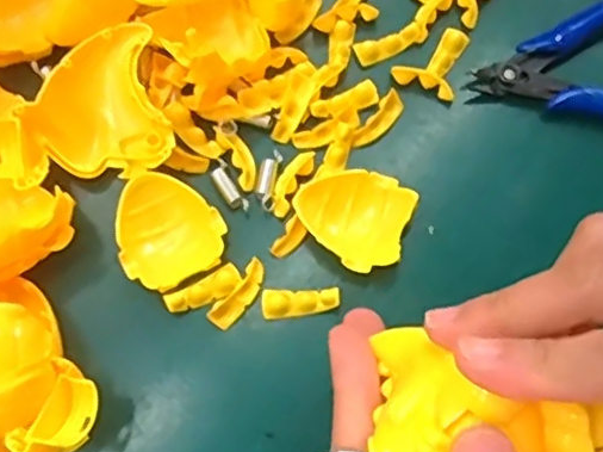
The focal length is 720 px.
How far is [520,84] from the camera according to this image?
306 millimetres

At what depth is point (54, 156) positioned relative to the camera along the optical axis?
291 mm

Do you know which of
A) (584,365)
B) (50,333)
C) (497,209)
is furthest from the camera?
(497,209)

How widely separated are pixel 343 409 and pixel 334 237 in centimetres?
8.0

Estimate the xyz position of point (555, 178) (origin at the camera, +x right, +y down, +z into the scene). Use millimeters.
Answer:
(105, -20, 292)

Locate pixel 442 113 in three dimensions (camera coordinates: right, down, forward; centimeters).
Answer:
(6.1, -4.8, 30.8)

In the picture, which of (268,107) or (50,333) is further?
(268,107)

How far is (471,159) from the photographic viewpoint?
11.70 inches

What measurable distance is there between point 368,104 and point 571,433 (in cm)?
16.5

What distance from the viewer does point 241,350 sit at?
27.7 centimetres

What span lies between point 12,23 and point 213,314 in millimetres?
149

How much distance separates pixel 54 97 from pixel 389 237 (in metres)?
0.14

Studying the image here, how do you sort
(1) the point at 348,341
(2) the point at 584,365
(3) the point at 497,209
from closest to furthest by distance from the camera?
(2) the point at 584,365, (1) the point at 348,341, (3) the point at 497,209

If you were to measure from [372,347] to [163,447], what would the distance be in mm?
89

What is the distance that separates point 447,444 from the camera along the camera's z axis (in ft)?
0.60

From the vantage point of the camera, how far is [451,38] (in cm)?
31.6

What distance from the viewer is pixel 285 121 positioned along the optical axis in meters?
0.30

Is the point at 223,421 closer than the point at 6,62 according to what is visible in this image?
Yes

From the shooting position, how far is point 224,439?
0.875 ft

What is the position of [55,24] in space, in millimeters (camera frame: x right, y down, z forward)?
(-99, -81, 298)

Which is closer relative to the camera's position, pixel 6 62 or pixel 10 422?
pixel 10 422

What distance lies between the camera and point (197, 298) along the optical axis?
0.28 metres

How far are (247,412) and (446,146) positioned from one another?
0.440 feet
